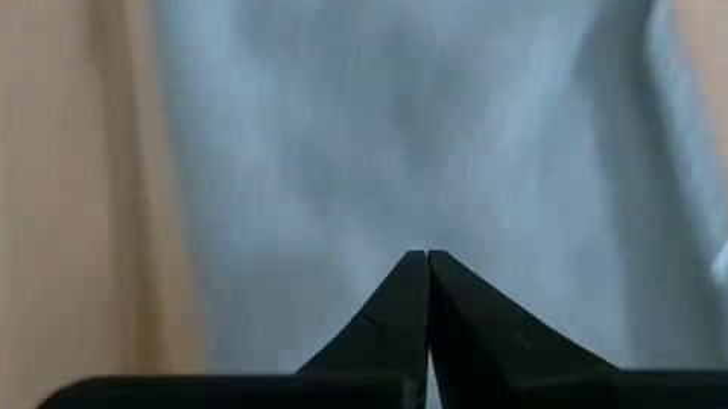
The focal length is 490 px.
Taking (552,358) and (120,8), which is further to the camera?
(120,8)

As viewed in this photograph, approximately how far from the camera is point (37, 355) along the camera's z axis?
12.6cm

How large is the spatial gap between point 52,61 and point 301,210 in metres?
0.077

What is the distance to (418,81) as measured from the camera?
134mm

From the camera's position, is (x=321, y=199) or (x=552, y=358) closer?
(x=552, y=358)

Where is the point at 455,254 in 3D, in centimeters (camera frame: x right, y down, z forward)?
(2.5, 1.3, 13.2)

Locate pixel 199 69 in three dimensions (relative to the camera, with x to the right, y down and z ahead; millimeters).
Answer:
(-44, -36, 132)

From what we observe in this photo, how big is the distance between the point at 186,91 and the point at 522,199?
9.5 centimetres

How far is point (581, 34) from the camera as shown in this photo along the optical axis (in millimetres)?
137

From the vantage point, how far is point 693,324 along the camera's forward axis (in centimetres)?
13.4

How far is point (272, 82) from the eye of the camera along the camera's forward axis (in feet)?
0.435

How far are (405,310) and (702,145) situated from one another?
0.115 metres

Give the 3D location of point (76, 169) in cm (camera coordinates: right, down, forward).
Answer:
(-7.4, -0.9, 13.0)

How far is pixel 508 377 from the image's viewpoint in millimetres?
58

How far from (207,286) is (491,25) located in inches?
4.12

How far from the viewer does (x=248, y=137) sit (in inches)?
5.17

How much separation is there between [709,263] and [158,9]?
169 millimetres

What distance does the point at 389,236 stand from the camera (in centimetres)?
13.2

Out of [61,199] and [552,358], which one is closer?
[552,358]

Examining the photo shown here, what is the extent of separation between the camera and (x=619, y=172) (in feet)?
0.443
